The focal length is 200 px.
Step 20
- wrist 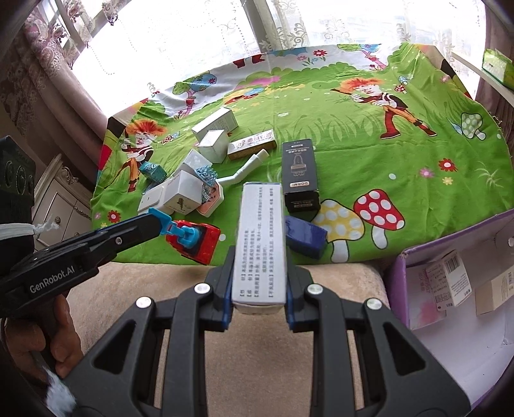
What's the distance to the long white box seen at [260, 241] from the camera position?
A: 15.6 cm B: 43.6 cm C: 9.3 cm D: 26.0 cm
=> C
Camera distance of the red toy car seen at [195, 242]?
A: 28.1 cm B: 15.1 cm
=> B
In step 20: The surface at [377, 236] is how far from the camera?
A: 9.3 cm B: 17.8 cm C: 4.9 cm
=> B
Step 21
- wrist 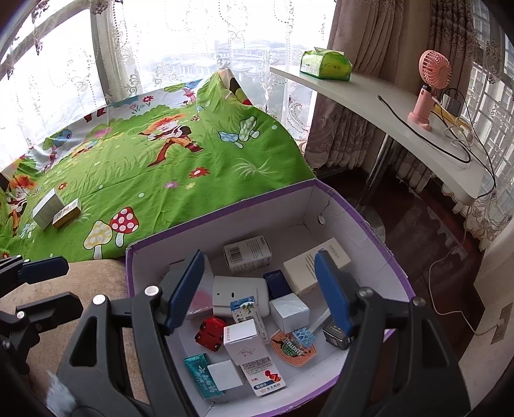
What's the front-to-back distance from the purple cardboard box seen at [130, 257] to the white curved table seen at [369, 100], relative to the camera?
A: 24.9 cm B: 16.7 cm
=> B
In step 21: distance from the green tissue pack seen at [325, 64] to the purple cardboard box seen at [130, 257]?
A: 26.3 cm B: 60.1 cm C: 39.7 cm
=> B
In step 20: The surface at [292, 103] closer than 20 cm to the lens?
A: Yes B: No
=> B
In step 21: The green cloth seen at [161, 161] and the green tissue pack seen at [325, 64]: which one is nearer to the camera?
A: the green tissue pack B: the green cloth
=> B
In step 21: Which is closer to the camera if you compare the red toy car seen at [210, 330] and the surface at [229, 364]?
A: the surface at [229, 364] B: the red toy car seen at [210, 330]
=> A
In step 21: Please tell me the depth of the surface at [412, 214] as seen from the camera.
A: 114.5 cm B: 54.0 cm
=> A
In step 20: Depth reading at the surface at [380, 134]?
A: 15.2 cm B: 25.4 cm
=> B
